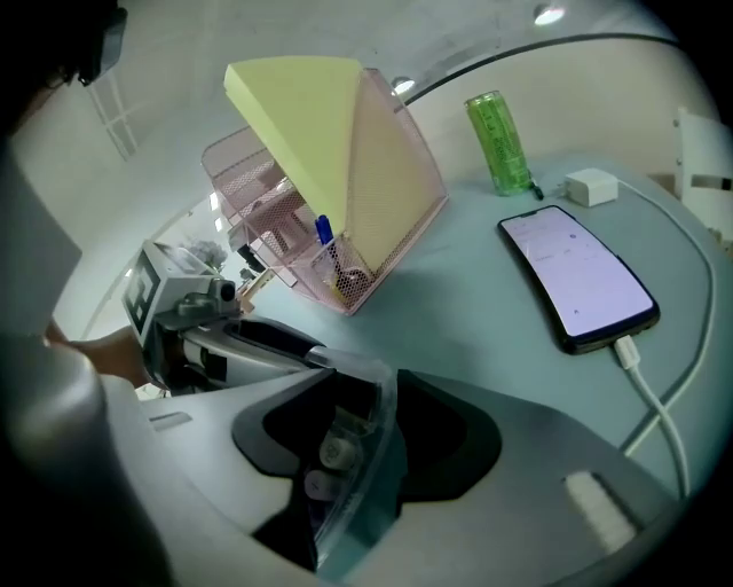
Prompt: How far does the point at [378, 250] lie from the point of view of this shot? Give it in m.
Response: About 0.231 m

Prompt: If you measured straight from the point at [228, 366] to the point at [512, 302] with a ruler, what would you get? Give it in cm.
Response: About 20.1 cm

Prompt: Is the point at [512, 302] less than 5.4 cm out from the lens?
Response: No

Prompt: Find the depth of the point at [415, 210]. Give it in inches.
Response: About 10.5 in

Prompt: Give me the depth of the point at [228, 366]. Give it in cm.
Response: About 8.6 cm

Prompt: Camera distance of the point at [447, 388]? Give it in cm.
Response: About 6.5 cm

